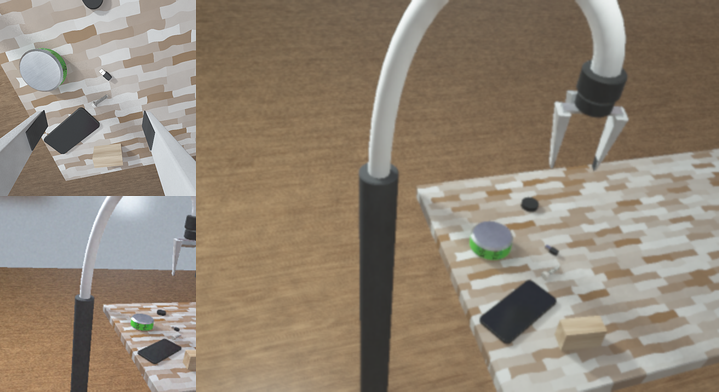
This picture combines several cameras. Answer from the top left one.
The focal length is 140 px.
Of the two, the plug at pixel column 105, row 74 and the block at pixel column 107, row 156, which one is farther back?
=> The block.
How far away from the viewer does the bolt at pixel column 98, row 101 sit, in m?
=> 0.321 meters.
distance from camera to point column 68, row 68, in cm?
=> 30.7 centimeters.
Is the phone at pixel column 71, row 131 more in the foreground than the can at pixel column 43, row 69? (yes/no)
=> No.
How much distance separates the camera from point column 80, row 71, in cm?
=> 30.7 centimeters.
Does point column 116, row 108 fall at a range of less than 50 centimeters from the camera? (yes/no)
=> Yes.
